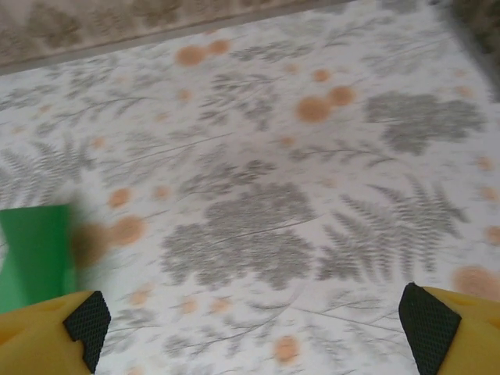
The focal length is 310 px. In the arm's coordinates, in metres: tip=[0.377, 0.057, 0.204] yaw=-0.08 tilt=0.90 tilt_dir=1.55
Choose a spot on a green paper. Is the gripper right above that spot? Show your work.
Green paper: pixel (37, 273)
Spot straight below the gripper: (270, 324)
Gap right in the picture ≈ -0.193 m
Gap up in the picture ≈ 0.041 m
Picture right, in the arm's axes = (cos(yaw), sin(yaw)) = (cos(-0.08), sin(-0.08)) = (0.997, -0.080)
Picture up, in the arm's axes = (-sin(yaw), cos(yaw)) = (0.080, 0.997)
Move = gap right × picture right + gap up × picture up = -0.193 × (0.997, -0.080) + 0.041 × (0.080, 0.997) = (-0.189, 0.056) m
Target = tip + move = (0.377, 0.057) + (-0.189, 0.056) = (0.188, 0.113) m
Distance to move = √((-0.189)² + 0.056²) = 0.197 m
Lined up (within 0.02 m)? 0.197 ≥ 0.02, so no
